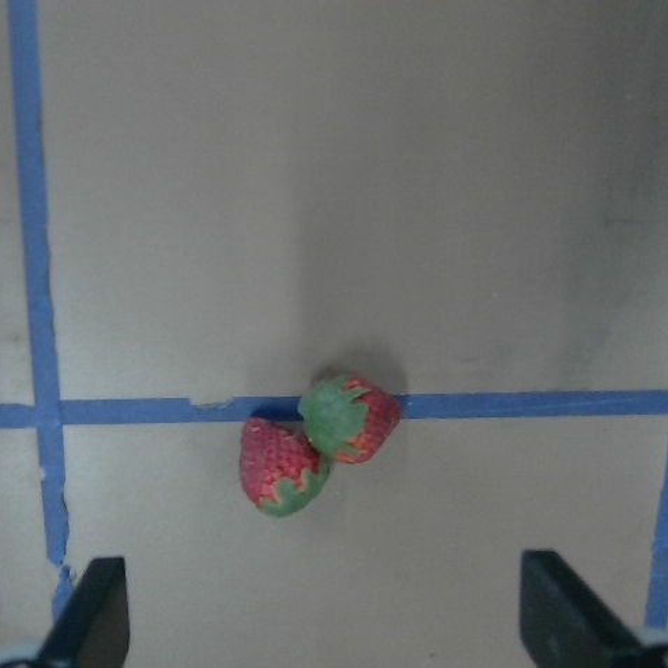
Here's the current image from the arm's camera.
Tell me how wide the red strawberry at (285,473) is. It's about 3.0 centimeters across.
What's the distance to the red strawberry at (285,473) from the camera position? About 22.0 centimeters from the camera.
